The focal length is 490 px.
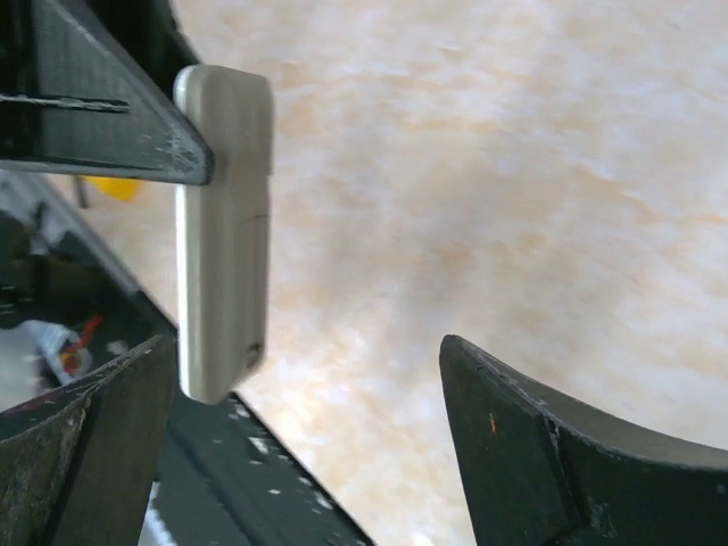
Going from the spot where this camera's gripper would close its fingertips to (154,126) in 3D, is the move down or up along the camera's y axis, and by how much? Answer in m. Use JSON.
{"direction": "up", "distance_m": 0.071}

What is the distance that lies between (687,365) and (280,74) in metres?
0.38

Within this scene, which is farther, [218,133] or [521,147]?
[521,147]

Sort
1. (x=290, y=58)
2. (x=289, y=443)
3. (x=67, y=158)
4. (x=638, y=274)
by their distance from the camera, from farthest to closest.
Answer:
(x=290, y=58)
(x=289, y=443)
(x=638, y=274)
(x=67, y=158)

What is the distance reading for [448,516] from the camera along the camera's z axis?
292mm

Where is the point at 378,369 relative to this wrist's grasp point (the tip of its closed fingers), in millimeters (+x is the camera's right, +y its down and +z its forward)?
(26, 43, 186)

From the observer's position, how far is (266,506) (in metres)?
0.34

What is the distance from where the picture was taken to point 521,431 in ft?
0.31

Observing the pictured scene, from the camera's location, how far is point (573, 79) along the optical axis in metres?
0.32

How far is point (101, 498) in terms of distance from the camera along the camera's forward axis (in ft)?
0.30

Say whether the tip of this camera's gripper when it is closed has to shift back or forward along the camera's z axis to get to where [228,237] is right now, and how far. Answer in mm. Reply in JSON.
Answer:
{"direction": "forward", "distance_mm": 35}

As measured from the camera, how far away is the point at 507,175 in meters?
0.33

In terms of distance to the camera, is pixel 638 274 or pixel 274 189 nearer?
pixel 638 274

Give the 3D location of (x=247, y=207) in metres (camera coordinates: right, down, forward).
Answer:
(-0.046, -0.026, 0.190)

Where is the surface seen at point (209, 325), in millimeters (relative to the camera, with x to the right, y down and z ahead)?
(-60, 20, 186)

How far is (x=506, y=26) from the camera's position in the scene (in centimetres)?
35.4

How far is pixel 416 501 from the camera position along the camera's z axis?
30.2 centimetres

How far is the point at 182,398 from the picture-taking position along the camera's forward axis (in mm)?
400

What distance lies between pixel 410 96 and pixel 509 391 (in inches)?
12.44

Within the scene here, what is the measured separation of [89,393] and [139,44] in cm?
17.9

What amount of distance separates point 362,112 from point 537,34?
13.3 centimetres

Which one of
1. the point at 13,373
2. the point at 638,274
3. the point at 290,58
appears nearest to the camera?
the point at 638,274

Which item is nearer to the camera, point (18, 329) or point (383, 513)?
point (383, 513)

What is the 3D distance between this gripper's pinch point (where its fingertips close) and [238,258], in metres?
0.06

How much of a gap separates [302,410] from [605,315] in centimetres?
20.5

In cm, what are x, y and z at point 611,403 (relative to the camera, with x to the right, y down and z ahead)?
(13.1, 6.9, 27.1)

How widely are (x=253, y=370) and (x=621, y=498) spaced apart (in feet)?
0.56
